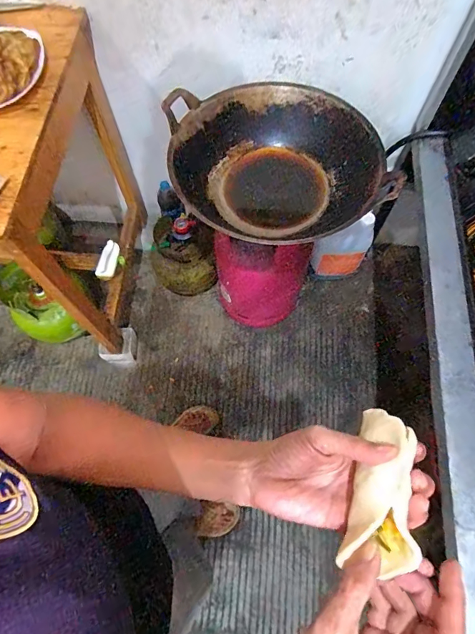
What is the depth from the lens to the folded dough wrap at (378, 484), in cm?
28.3
